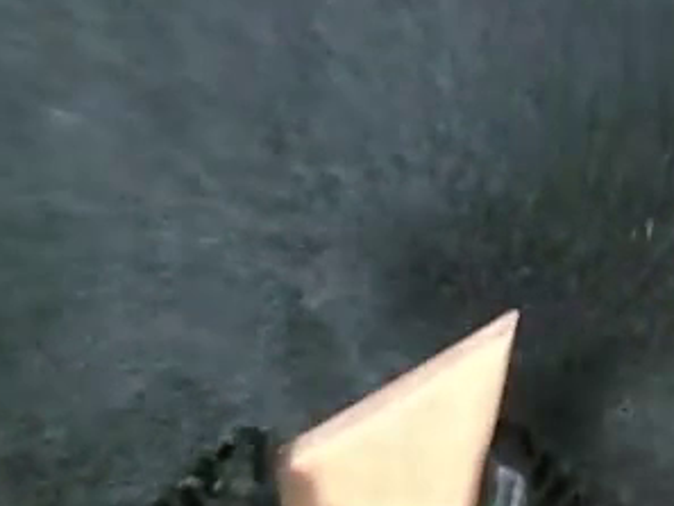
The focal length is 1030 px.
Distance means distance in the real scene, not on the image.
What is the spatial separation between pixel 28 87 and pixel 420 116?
56 millimetres

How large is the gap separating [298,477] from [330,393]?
0.105ft

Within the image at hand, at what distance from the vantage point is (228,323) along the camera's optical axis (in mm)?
155

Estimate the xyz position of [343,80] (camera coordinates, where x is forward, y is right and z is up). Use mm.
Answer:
(140, 1, 23)

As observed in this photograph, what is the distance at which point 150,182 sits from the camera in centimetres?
15.1

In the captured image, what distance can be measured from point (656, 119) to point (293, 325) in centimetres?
5.9

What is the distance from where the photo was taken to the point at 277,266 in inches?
5.93

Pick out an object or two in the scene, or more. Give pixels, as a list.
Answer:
- tan triangle [402,498]

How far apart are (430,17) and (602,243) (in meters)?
0.038

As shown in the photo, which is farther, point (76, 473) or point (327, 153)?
point (76, 473)

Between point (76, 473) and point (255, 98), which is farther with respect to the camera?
point (76, 473)

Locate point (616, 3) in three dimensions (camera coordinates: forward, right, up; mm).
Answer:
(129, 35, 31)

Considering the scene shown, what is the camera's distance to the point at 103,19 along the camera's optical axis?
146mm

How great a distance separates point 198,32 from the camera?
14.3cm

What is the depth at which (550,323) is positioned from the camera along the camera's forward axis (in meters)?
0.144

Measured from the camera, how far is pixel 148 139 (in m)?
0.149

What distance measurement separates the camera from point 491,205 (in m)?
0.141
